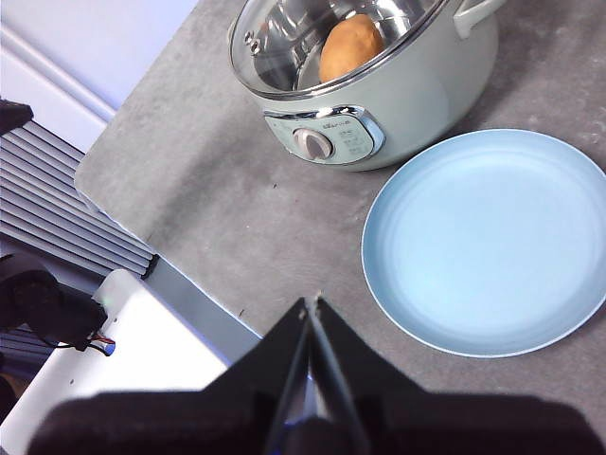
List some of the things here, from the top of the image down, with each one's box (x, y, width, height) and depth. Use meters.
- glass pot lid: [229, 0, 219, 100], 0.472 m
- brown egg: [319, 14, 64, 68], 0.405 m
- light blue plate: [362, 130, 244, 227], 0.363 m

